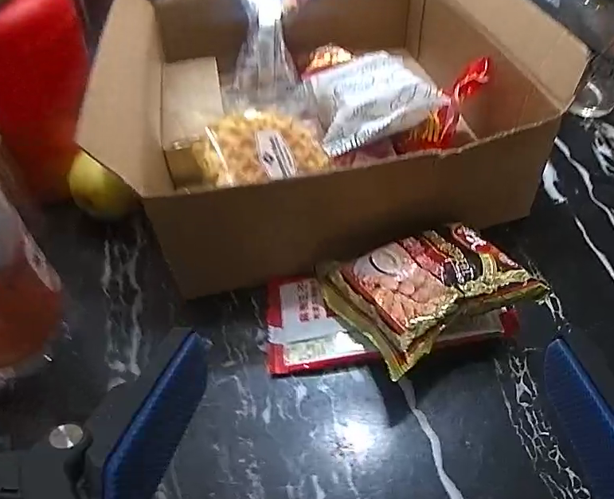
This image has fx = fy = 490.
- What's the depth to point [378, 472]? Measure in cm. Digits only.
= 21.9
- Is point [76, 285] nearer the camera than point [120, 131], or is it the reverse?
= point [120, 131]
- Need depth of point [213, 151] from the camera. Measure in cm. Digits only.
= 28.8
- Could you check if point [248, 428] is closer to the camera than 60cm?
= yep
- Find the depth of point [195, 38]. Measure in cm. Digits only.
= 39.0
